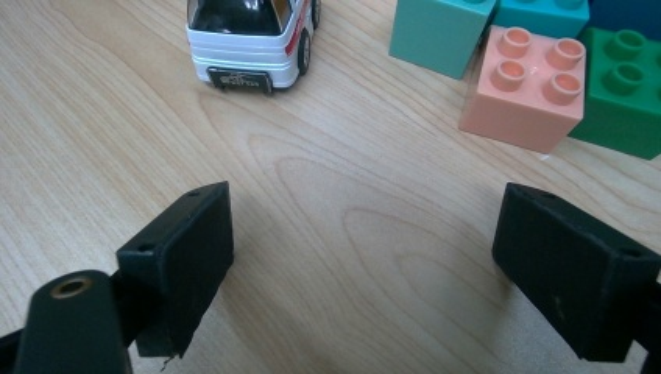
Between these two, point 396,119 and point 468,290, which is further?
point 396,119

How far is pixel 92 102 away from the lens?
0.132 metres

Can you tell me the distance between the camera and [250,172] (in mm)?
116

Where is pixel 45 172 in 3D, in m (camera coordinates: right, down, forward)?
(-0.099, -0.005, 0.117)

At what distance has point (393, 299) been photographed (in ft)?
0.313

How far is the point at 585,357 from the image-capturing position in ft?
0.203

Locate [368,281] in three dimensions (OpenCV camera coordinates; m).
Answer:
(0.011, 0.027, 0.098)

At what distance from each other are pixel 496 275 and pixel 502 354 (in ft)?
0.069

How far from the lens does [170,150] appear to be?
121 millimetres

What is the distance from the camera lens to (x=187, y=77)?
5.43 inches

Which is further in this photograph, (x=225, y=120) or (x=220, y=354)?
(x=225, y=120)

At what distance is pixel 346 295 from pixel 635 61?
121 mm

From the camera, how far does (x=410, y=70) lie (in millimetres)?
138

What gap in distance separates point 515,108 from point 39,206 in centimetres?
15.7

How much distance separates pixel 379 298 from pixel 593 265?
2.03 inches

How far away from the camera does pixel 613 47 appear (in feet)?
0.367

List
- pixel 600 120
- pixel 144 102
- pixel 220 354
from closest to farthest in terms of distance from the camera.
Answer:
pixel 220 354 → pixel 600 120 → pixel 144 102
